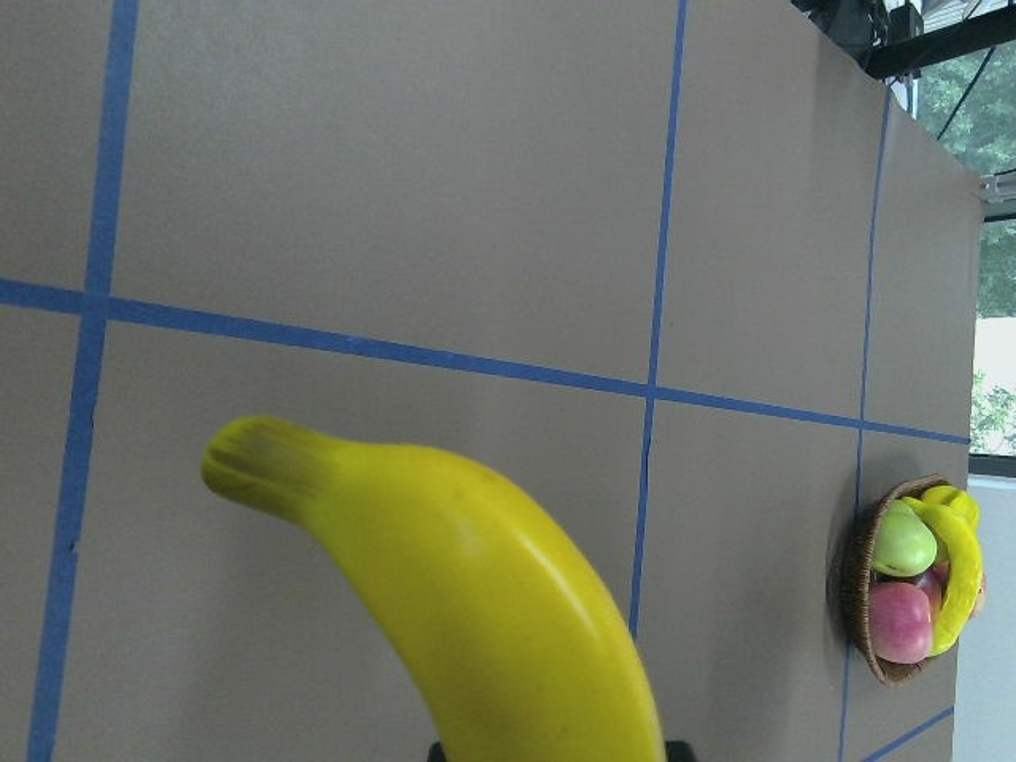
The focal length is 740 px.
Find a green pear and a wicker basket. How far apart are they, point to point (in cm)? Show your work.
Green pear: at (905, 543), depth ~ 77.6 cm
Wicker basket: at (854, 583), depth ~ 78.2 cm
Offset in the image plane ~ 6.7 cm
Depth offset = 78.2 - 77.6 = 0.6 cm
Straight-line distance = sqrt(offset in the image plane**2 + depth offset**2) = sqrt(6.7**2 + 0.6**2) = 6.7 cm
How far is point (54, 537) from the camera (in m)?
0.31
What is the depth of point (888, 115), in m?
0.88
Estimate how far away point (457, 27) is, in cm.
44.3
